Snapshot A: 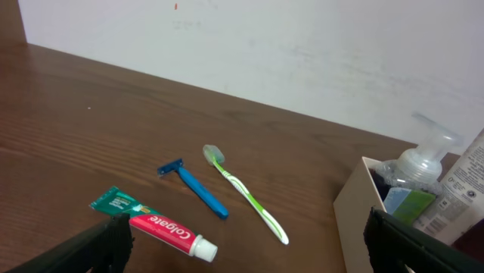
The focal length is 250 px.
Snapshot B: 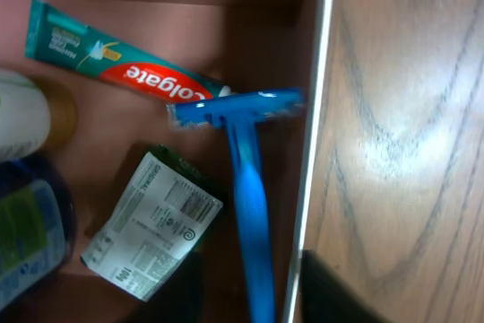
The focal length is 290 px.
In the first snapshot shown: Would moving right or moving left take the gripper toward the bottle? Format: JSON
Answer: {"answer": "right"}
